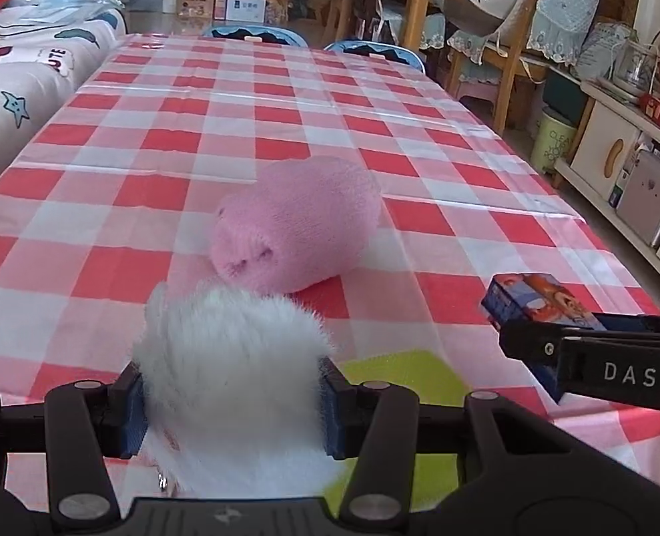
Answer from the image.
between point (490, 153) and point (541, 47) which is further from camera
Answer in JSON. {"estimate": "point (541, 47)"}
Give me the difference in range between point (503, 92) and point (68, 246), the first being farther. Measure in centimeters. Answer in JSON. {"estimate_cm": 155.5}
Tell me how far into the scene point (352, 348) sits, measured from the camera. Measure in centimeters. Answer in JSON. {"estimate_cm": 26.7}
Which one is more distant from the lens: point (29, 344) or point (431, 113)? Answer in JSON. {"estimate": "point (431, 113)"}
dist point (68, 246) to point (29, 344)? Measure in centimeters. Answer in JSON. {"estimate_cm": 8.8}
